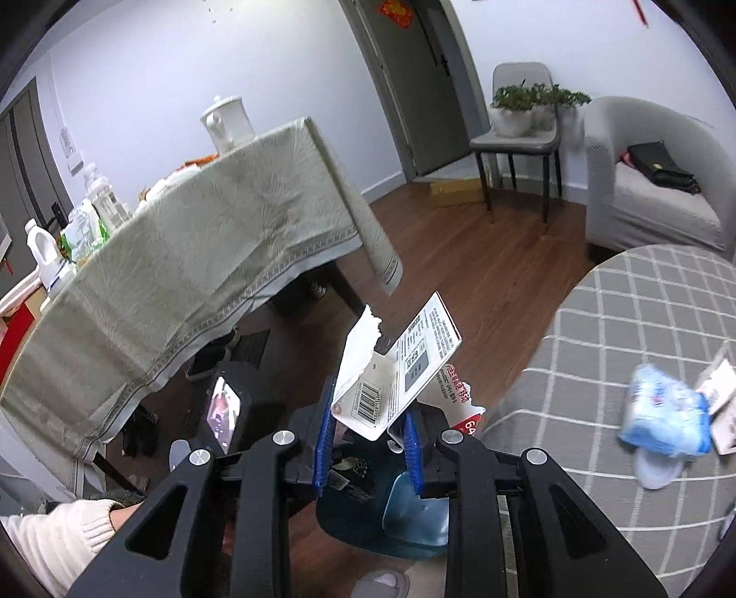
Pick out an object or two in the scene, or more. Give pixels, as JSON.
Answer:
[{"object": "cream ribbed knit sleeve", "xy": [60, 534]}]

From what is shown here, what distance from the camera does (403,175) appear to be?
218.0 centimetres

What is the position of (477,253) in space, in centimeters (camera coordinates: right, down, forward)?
(48.5, -25.0, 116.3)

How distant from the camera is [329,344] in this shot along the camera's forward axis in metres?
1.042

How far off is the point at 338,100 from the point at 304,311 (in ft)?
4.995

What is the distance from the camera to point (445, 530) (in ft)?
1.491

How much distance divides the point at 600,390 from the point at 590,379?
12 mm

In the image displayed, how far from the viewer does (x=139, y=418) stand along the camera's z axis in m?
0.914

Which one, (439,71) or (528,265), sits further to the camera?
(439,71)

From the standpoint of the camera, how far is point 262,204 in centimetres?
45.8

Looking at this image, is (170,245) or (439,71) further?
(439,71)

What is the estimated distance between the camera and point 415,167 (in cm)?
217.0

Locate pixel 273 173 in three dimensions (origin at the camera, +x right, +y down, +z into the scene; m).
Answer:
(-0.168, -0.244, 0.443)

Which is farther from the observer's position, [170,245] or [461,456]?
[170,245]

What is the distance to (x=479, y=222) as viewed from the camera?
4.435 ft

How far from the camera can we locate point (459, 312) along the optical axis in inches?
37.45

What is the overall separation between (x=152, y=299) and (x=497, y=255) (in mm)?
1194

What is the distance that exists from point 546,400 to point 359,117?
7.168ft
